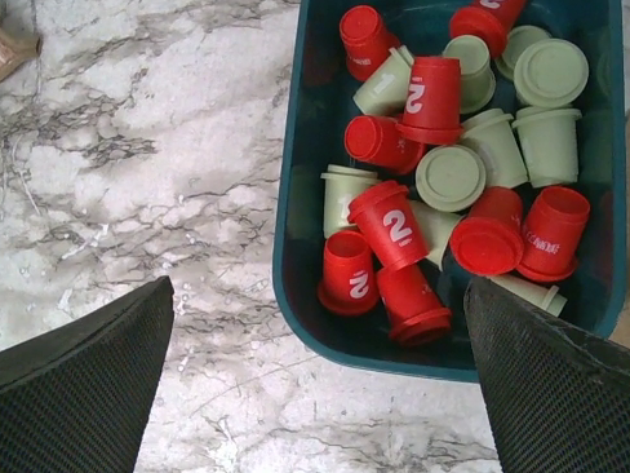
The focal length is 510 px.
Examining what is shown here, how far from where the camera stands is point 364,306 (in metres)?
0.285

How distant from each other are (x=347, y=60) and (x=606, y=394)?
0.931ft

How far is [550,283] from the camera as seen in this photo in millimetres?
262

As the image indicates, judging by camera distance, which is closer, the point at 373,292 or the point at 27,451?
the point at 27,451

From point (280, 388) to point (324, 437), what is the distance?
4.0 cm

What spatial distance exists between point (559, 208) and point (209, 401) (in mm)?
240

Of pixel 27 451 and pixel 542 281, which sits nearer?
pixel 27 451

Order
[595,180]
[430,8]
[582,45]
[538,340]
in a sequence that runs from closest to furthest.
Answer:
[538,340] → [595,180] → [582,45] → [430,8]

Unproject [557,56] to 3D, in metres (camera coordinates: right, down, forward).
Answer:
(0.125, -0.093, 0.256)

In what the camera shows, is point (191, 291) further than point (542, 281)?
Yes

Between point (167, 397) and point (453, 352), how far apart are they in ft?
0.633

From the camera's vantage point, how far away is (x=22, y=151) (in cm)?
42.6

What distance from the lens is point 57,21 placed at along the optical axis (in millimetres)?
442

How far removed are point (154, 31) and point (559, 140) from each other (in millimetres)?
315

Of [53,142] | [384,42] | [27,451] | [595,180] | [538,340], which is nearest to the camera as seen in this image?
[27,451]

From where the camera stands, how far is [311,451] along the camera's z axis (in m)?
0.306

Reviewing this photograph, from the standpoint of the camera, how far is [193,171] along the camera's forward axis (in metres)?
0.369

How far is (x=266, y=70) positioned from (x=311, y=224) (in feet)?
0.444

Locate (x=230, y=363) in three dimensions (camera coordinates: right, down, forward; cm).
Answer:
(-5.5, 8.3, 33.3)

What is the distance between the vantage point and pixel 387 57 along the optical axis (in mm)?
309

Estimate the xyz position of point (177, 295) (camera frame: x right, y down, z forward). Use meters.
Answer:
(-0.095, 0.041, 0.354)

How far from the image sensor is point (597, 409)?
77mm

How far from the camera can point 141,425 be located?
0.406ft
